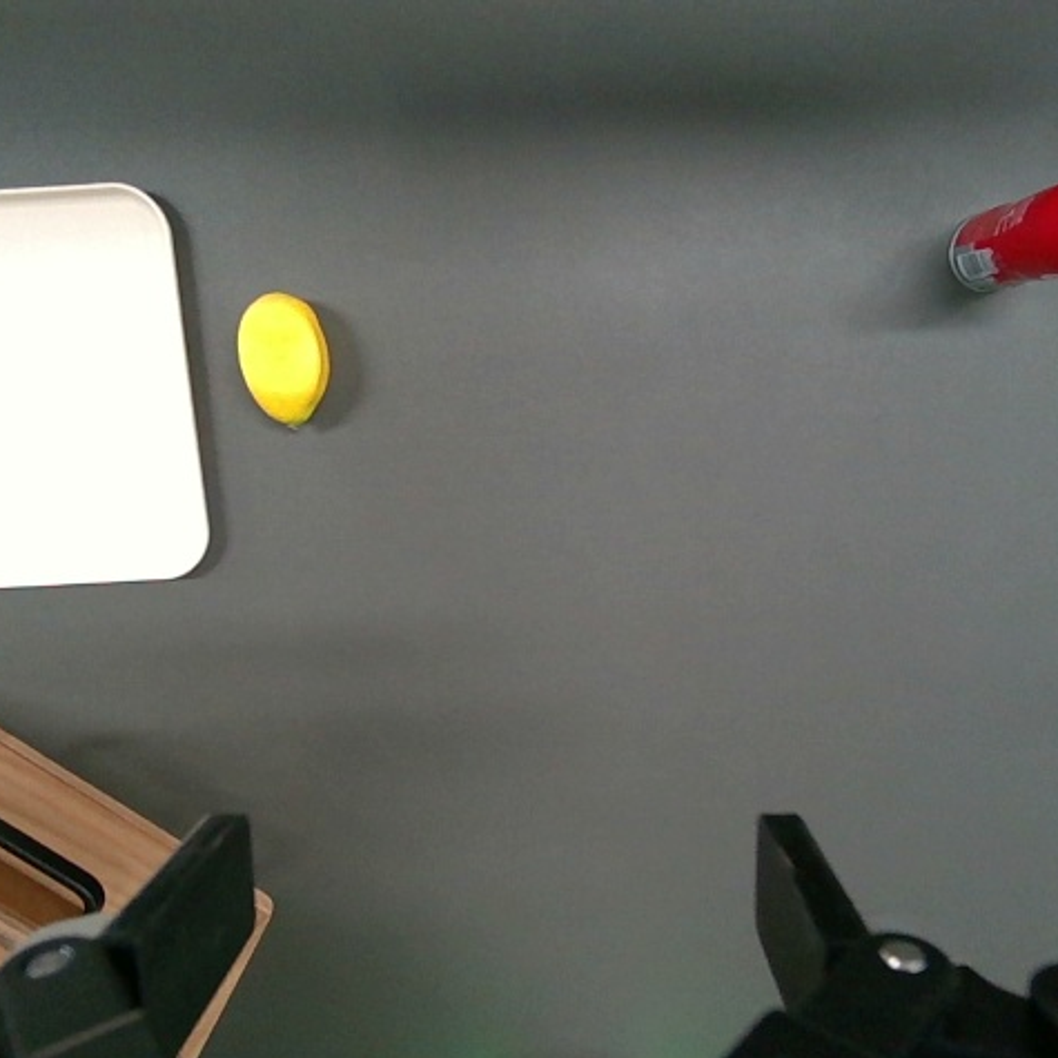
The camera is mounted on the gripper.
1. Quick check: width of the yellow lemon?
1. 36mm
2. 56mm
2
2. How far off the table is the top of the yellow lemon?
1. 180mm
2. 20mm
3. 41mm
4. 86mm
3
